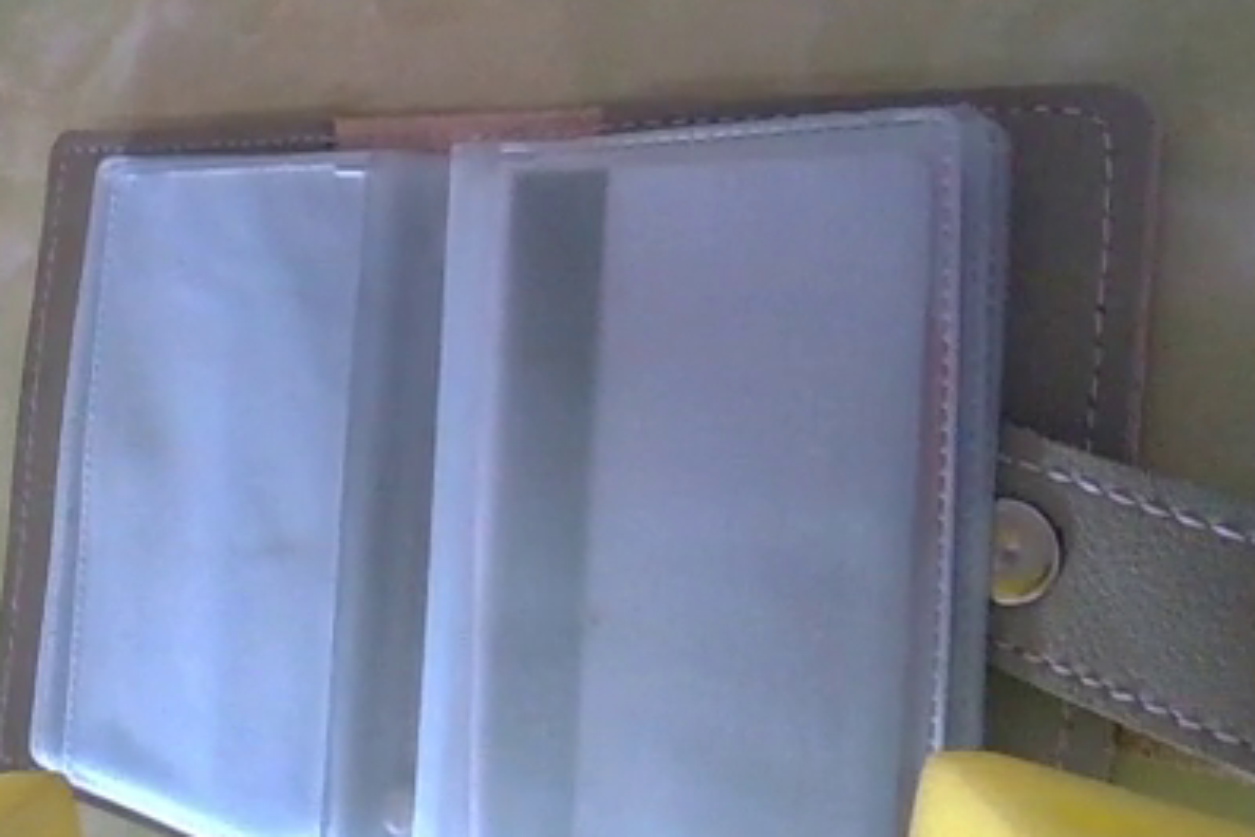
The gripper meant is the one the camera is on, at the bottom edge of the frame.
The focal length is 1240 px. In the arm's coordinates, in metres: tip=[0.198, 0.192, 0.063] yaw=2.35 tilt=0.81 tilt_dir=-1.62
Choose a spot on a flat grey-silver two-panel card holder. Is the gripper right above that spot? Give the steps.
Flat grey-silver two-panel card holder: at (530, 562)
Spot straight below the gripper: (732, 734)
Gap right in the image ≈ -0.023 m
Gap up in the image ≈ 0.018 m
Image right, in the arm's axes = (cos(yaw), sin(yaw)) = (cos(2.35), sin(2.35)) = (-0.703, 0.711)
Image up, in the arm's axes = (-sin(yaw), cos(yaw)) = (-0.711, -0.703)
Move = gap right × image right + gap up × image up = -0.023 × (-0.703, 0.711) + 0.018 × (-0.711, -0.703) = (0.003, -0.029) m
Goal = tip + move = (0.198, 0.192) + (0.003, -0.029) = (0.201, 0.163) m
Distance to move = √(0.003² + (-0.029)²) = 0.029 m
Lined up (within 0.02 m)? 0.029 ≥ 0.02, so no
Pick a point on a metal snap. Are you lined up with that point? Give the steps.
Metal snap: at (1025, 553)
Spot straight below the gripper: (732, 734)
Gap right in the image ≈ 0.030 m
Gap up in the image ≈ 0.019 m
Image right, in the arm's axes = (cos(yaw), sin(yaw)) = (cos(2.35), sin(2.35)) = (-0.703, 0.711)
Image up, in the arm's axes = (-sin(yaw), cos(yaw)) = (-0.711, -0.703)
Move = gap right × image right + gap up × image up = 0.030 × (-0.703, 0.711) + 0.019 × (-0.711, -0.703) = (-0.035, 0.008) m
Goal = tip + move = (0.198, 0.192) + (-0.035, 0.008) = (0.163, 0.200) m
Distance to move = √((-0.035)² + 0.008²) = 0.036 m
Lined up (within 0.02 m)? 0.036 ≥ 0.02, so no
